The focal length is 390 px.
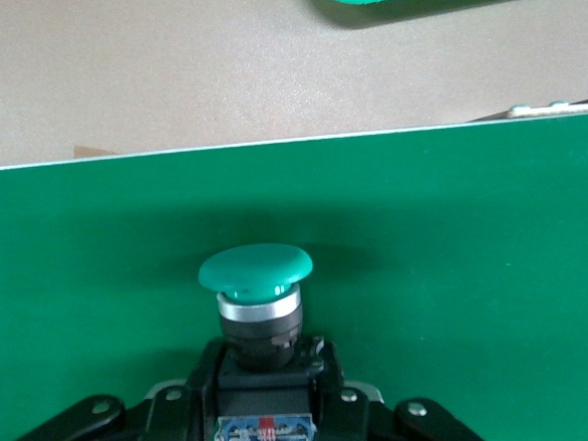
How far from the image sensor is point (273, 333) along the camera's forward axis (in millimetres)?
128

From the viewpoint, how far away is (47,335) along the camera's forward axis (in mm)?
154

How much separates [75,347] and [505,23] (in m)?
0.252

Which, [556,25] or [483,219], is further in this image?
[556,25]

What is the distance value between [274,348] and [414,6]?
0.181 metres

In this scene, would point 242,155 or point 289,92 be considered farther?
point 289,92

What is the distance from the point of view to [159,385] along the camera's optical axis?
153mm

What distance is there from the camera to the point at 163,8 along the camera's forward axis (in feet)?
0.670

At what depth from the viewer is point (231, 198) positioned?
0.144 metres

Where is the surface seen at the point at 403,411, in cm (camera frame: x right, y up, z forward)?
(3.0, -5.3, 10.6)

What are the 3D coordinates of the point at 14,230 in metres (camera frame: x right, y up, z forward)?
(-0.107, -0.004, 0.149)

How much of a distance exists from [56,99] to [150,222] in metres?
0.121

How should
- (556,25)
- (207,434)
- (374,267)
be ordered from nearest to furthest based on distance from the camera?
(207,434), (374,267), (556,25)

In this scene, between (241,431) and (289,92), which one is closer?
(241,431)

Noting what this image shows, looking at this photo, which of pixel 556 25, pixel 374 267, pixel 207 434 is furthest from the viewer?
pixel 556 25

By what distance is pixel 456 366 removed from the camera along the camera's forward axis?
151 millimetres

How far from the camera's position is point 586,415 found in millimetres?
153

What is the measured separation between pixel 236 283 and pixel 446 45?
0.545ft

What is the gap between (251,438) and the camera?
5.16 inches

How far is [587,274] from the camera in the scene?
14.5 centimetres

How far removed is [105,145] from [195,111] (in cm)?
5.4

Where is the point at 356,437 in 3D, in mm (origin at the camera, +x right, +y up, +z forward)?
(15, -52, 91)

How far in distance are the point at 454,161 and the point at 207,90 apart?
135mm
